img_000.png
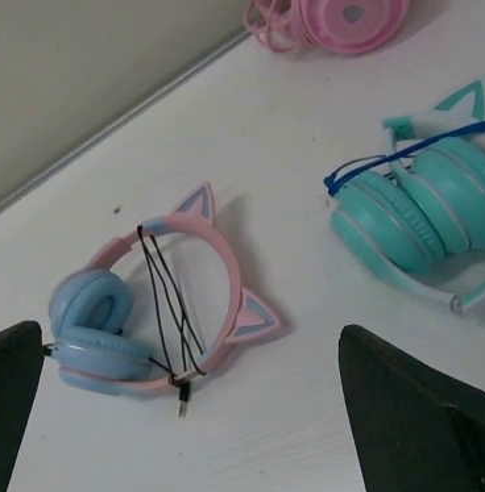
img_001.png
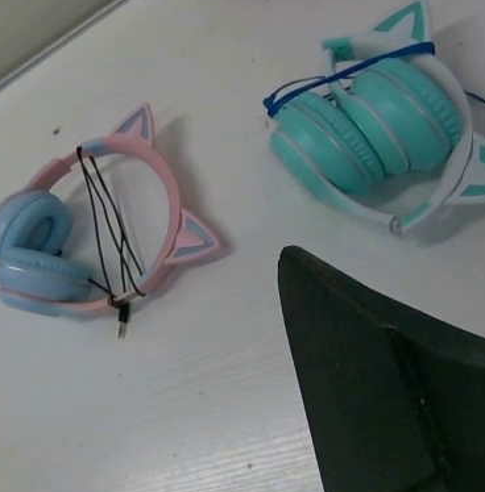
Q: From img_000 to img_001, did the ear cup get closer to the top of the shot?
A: Yes
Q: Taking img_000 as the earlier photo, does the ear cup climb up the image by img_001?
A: Yes
